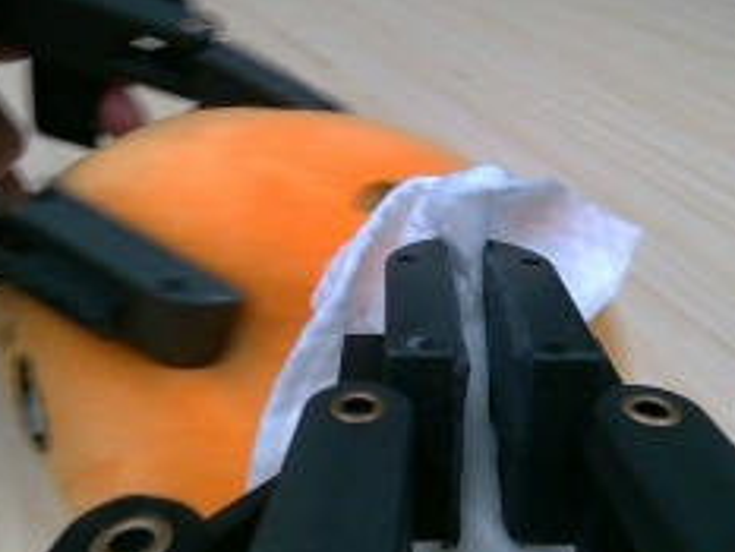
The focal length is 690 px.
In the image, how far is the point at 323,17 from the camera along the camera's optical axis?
0.461 meters

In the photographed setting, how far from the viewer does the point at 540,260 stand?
9.5cm

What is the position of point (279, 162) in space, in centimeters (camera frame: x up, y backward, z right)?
(2.0, -12.0, -1.5)

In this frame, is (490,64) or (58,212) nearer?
(58,212)

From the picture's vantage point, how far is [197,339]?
0.098 m

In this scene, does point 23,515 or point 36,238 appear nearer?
point 36,238

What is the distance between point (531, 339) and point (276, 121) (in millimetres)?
76

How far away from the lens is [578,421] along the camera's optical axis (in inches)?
2.86

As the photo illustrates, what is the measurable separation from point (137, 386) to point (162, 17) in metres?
0.097

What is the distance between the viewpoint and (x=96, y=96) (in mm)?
185

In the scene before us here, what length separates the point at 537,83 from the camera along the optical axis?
386mm

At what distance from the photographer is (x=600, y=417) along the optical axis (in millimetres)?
67

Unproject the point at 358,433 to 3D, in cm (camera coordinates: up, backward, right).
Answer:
(-1.5, -6.5, -0.1)

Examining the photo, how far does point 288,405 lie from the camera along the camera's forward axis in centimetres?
9.6

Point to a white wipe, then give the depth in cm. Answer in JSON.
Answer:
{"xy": [547, 238], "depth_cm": 11.9}

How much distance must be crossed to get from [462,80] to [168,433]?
0.329m

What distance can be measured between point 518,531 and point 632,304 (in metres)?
0.198

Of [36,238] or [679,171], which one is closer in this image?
[36,238]
